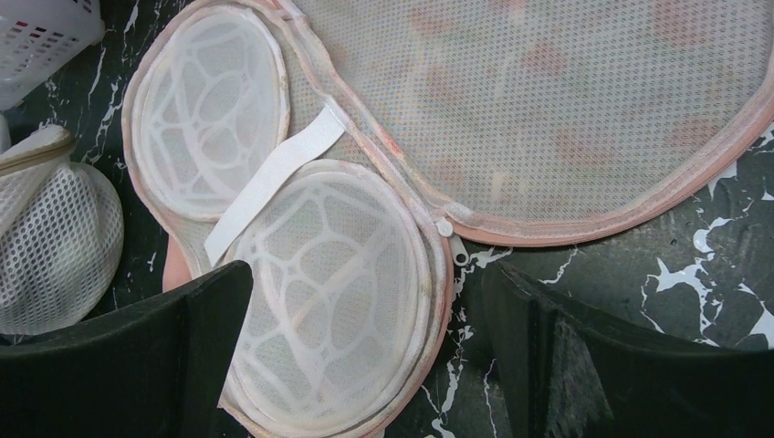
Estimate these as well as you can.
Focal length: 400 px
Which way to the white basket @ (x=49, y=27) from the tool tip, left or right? Left, judging by the image.
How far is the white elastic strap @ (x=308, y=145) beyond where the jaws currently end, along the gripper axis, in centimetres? 10.9 cm in the pointing direction.
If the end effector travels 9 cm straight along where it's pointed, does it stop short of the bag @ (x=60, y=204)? yes
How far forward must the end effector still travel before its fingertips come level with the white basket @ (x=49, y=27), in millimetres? The white basket @ (x=49, y=27) is 289 mm ahead.
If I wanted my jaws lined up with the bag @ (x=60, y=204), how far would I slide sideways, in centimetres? Just about 23.4 cm to the left.
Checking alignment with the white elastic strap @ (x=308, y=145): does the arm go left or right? Left, no doubt.
